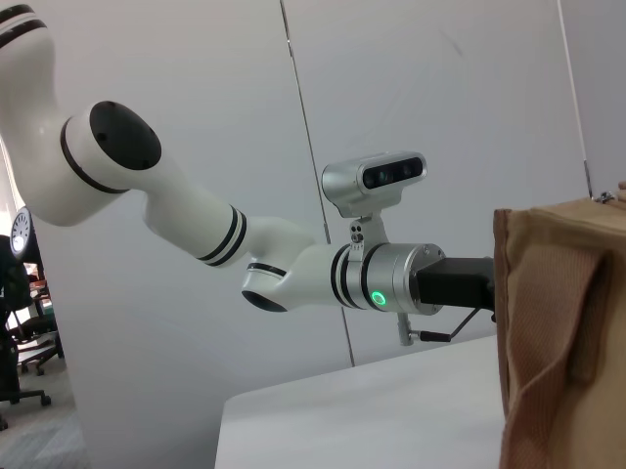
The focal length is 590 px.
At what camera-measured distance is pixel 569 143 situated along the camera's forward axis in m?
0.904

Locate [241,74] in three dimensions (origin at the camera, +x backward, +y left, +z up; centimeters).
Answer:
(-84.4, 11.1, 22.9)

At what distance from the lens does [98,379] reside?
0.842 m

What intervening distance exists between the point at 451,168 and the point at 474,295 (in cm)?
46.2

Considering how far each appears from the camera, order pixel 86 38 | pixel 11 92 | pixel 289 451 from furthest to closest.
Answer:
pixel 86 38, pixel 289 451, pixel 11 92

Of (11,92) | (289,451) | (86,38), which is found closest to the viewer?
(11,92)

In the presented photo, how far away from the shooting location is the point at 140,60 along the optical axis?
0.827 m

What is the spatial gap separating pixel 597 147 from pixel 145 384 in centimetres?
74.8

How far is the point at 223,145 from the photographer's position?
84.6 centimetres

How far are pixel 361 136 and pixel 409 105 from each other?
0.085 meters

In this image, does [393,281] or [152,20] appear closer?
[393,281]

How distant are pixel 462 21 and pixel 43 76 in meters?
0.619

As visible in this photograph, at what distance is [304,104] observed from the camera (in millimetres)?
856

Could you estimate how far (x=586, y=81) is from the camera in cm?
88.3

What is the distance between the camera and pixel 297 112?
855 millimetres

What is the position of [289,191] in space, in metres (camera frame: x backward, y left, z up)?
(-0.859, 0.044, 0.065)

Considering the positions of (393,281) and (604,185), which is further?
(604,185)

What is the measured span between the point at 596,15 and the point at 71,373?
90.0cm

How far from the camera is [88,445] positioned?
844 millimetres

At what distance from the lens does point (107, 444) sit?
0.847 m

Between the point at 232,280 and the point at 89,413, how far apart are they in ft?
0.891

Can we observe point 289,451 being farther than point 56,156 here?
Yes

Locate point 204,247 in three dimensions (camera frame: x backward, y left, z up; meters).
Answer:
(-0.566, 0.110, -0.011)
